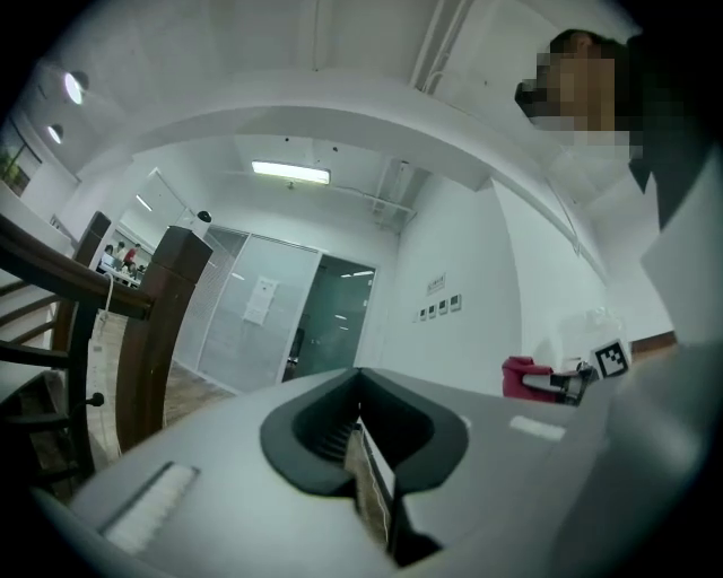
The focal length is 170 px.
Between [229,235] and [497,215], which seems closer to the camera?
[497,215]

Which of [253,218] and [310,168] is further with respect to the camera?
[253,218]

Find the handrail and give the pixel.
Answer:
[68,285]

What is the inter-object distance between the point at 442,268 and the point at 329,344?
1.546 m

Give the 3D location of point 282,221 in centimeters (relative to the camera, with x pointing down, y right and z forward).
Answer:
(-101.0, -114.0, 239.3)

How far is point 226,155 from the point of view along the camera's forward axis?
1933 mm

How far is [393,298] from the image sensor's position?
7.034 ft

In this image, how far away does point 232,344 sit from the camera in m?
1.793

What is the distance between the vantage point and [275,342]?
6.237 feet

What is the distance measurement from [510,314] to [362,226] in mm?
2373

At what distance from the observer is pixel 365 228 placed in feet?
8.450

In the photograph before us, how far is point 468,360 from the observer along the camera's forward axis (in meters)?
0.668

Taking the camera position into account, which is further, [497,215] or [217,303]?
[217,303]

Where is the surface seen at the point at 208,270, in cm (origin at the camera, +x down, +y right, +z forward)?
(-25.4, -217.9, 202.1)

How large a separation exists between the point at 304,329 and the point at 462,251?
72.45 inches

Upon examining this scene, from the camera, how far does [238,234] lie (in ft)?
7.385

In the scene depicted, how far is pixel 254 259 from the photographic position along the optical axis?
216.4 cm

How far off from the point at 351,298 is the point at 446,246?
1.372m
